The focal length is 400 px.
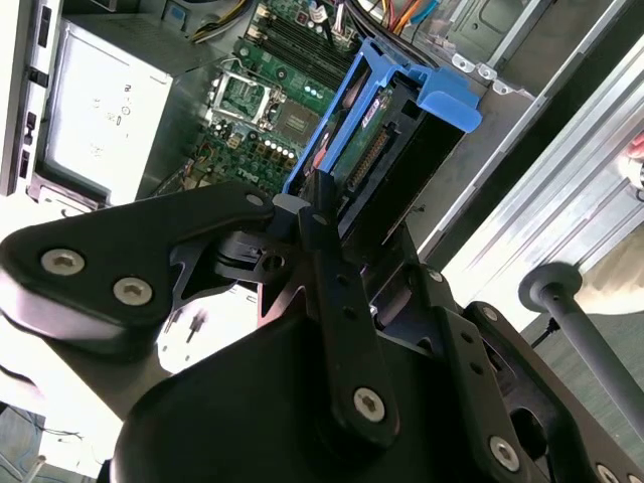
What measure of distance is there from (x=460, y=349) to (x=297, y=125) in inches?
15.18

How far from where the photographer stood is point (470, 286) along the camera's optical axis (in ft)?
1.817

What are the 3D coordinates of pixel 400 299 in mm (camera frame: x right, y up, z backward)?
(25, -19, -123)

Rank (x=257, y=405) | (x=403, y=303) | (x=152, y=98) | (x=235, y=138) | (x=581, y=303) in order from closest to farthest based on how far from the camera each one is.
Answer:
(x=257, y=405) < (x=403, y=303) < (x=152, y=98) < (x=235, y=138) < (x=581, y=303)

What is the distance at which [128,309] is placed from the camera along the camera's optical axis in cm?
6.5

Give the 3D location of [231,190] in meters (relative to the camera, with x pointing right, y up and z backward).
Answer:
(-0.024, 0.013, -0.109)

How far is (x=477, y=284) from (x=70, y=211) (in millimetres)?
488

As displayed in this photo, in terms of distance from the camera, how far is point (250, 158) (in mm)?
461

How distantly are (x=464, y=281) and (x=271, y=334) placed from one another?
519 mm

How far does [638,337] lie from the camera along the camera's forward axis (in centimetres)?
162.8

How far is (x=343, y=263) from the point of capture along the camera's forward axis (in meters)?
0.099

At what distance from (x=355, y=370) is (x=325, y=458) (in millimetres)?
15

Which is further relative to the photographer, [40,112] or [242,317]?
[242,317]

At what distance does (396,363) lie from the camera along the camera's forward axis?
0.085m

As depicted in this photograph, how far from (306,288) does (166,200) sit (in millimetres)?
39

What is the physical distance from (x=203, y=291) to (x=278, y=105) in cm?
36.1

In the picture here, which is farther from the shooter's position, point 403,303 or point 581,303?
point 581,303

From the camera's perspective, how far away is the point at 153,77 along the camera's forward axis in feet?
0.945

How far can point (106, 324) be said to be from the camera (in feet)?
0.205

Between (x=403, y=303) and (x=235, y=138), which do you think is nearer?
(x=403, y=303)

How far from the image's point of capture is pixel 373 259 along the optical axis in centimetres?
14.3

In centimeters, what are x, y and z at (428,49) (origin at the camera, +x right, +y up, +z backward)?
(9.3, 16.3, -34.2)

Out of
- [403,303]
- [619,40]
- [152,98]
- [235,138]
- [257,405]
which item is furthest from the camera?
[235,138]
